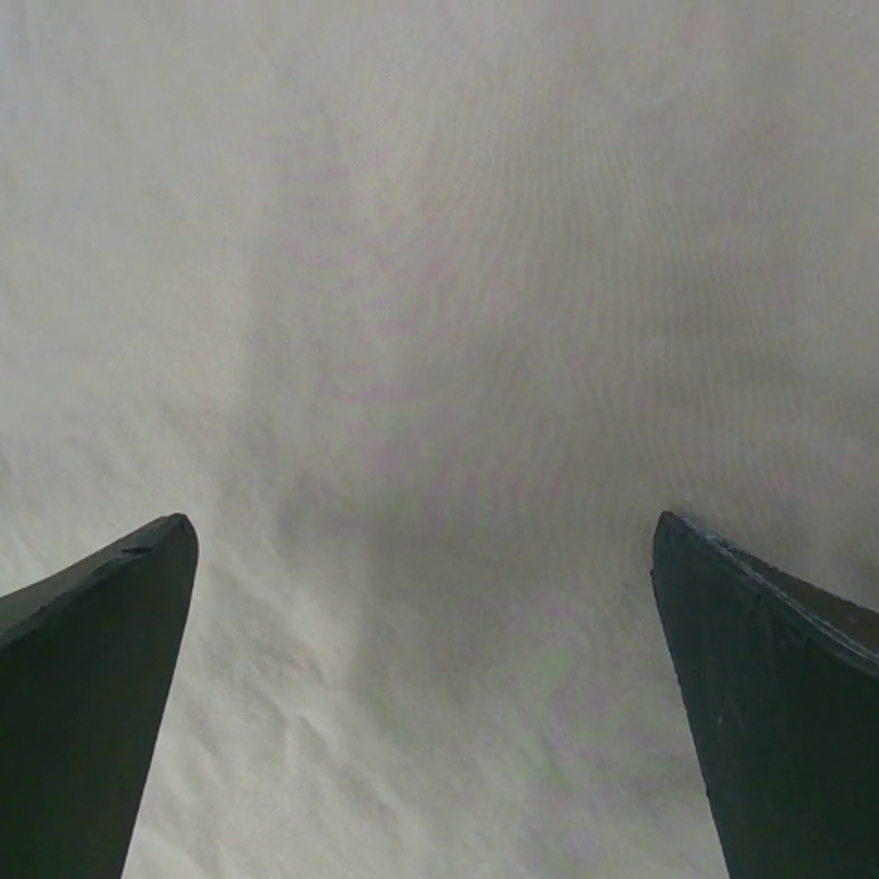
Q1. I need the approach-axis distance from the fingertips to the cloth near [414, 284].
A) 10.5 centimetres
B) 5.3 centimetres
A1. B)

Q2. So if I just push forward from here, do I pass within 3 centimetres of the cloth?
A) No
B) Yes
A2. B)

